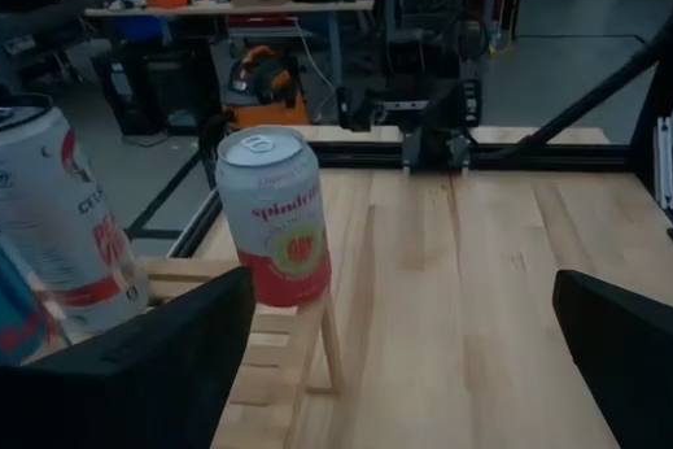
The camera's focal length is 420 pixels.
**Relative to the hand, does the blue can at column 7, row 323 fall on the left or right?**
Left.

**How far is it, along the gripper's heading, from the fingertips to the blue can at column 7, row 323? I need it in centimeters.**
7.0 centimeters.

